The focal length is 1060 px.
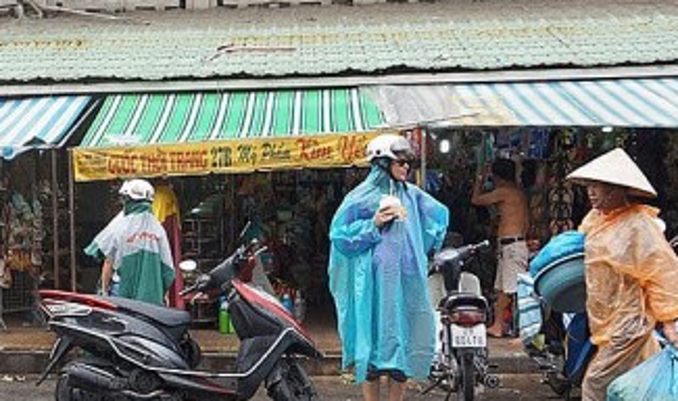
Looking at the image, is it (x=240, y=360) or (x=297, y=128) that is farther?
(x=297, y=128)

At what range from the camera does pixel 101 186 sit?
41.1ft

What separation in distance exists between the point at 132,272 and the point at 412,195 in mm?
2631

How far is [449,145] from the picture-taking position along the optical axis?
11.6 meters

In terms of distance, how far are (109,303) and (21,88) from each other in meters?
4.24

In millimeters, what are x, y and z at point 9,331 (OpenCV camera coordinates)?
(-3446, 1365, 10833)

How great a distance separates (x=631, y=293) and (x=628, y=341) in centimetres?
24

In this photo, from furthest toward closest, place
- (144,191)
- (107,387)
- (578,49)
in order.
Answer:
(578,49)
(144,191)
(107,387)

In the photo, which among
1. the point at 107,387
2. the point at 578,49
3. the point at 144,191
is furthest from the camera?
the point at 578,49

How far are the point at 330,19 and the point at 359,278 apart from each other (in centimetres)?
547

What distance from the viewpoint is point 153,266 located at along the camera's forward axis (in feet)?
27.5

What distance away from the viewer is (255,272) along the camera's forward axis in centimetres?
1039

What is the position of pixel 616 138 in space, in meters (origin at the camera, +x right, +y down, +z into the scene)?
(2.91, -0.65, 11.53)

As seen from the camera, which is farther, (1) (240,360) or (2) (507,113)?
(2) (507,113)

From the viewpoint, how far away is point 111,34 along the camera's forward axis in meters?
11.4

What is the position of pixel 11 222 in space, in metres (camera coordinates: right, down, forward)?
(-3.40, 0.23, 10.78)

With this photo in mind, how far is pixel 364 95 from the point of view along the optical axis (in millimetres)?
10048

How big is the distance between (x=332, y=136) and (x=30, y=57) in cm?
378

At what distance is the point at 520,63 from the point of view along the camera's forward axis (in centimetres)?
1013

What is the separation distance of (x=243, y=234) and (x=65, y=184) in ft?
7.69

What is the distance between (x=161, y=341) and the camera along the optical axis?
679 cm

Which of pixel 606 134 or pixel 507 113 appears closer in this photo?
pixel 507 113

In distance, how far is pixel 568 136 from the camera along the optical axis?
36.3 feet
